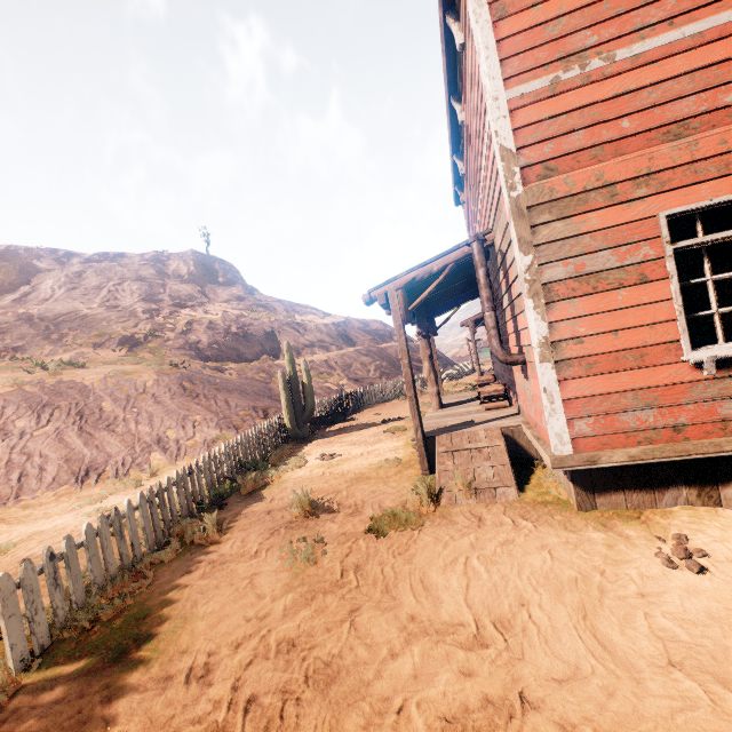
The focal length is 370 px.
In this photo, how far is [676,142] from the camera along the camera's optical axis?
3646 mm

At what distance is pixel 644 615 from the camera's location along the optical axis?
2.84 metres

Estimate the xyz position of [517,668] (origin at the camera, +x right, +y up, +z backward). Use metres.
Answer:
(1.09, -2.17, -2.62)

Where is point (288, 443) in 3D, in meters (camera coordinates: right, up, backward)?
(-2.62, -2.62, -12.43)

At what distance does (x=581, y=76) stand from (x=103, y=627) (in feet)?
24.3

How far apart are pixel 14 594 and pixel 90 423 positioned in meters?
10.6

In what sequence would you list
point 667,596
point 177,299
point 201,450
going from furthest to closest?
point 177,299 → point 201,450 → point 667,596

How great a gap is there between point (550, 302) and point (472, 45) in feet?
11.1

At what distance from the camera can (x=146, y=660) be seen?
3188mm

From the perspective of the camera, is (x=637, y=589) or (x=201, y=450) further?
(x=201, y=450)

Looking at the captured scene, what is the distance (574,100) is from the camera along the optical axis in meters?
3.85

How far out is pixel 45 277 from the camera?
3531 cm

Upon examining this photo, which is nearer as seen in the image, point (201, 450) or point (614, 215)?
point (614, 215)

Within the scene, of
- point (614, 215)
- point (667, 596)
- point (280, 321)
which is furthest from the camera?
point (280, 321)

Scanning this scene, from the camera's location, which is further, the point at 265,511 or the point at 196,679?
the point at 265,511

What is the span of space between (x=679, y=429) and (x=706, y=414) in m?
0.27

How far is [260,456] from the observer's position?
10.2 m

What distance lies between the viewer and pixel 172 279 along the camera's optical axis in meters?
40.7

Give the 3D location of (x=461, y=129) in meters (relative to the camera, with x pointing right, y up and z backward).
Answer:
(2.01, 4.97, -7.71)

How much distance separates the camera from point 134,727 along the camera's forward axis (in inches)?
103

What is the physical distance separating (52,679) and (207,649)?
4.00 ft

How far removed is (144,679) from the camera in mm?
3014

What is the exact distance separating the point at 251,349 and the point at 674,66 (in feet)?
89.2
